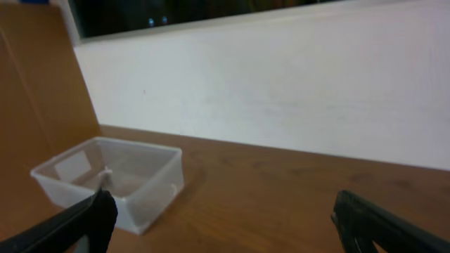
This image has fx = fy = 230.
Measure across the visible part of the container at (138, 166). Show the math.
Real span: about 33.0 cm
Edge pixels: (31, 172), (177, 193)
Span in the image = sqrt((177 - 31)^2 + (193 - 172)^2) = 148 px
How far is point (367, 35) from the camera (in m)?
0.48
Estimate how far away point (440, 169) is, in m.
0.51
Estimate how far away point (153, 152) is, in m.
0.57
